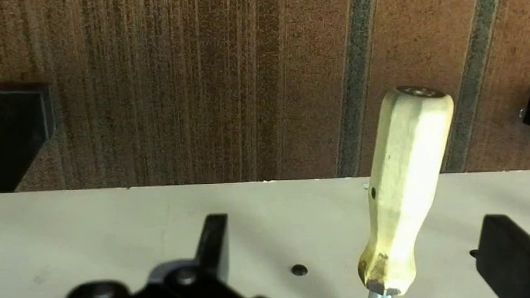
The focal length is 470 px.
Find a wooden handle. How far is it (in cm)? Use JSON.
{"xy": [417, 108], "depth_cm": 22.8}
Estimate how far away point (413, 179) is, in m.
0.240
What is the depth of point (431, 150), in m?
0.235
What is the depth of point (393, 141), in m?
0.237
